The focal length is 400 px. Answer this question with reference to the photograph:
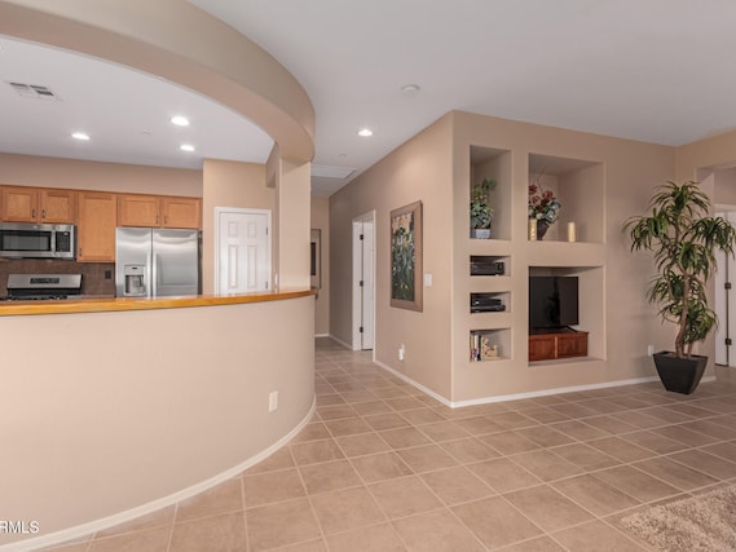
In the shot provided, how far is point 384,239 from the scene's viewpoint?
4.95 m

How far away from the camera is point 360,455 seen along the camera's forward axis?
8.63 ft

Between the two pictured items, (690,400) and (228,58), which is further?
(690,400)

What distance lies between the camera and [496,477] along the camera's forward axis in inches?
92.7

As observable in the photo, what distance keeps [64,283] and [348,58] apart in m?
4.47

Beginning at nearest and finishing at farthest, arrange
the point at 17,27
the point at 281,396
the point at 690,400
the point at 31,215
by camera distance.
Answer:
the point at 17,27, the point at 281,396, the point at 690,400, the point at 31,215

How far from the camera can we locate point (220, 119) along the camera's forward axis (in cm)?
364

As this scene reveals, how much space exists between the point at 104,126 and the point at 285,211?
194cm

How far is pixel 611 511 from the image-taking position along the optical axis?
2.02m

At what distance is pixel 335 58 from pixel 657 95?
8.72 ft

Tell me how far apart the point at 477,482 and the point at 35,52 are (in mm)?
3822

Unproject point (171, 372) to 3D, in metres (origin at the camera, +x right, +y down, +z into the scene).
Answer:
(-1.04, 0.51, 2.06)

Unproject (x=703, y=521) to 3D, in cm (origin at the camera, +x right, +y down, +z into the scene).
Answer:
(160, 118, 192)

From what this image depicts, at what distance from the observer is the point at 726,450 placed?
2726mm

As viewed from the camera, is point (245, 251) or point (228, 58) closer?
point (228, 58)

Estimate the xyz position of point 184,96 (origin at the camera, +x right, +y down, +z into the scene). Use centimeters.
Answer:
(-148, -145, 315)

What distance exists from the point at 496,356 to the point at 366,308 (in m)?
2.60

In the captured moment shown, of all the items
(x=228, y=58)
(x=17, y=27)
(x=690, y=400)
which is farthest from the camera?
(x=690, y=400)

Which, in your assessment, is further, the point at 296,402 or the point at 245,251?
the point at 245,251

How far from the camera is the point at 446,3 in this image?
7.03 feet

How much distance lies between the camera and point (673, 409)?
3.57 meters

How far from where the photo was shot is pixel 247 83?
2.43m

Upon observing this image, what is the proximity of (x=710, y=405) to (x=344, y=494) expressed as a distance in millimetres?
3606
